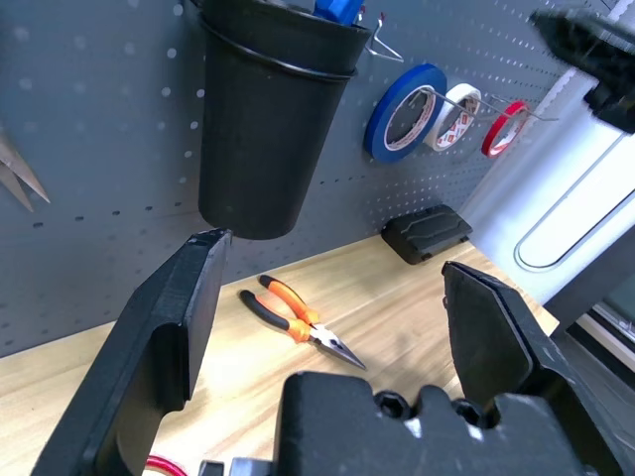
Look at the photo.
distance from camera to the spot at pixel (587, 68)?
Answer:
25.9 centimeters.
depth of the spot at pixel (587, 447)
Answer:
6.9 centimeters.
How far apart are the spot at pixel (230, 455) and the spot at pixel (587, 68) in real space, point to point?
Answer:
39.3 centimeters.
Does the gap between the lens and the spot at pixel (230, 455) exceed 20 centimeters?
Answer:
Yes.
please estimate depth for the spot at pixel (199, 204)
Answer:
23.0 centimeters.
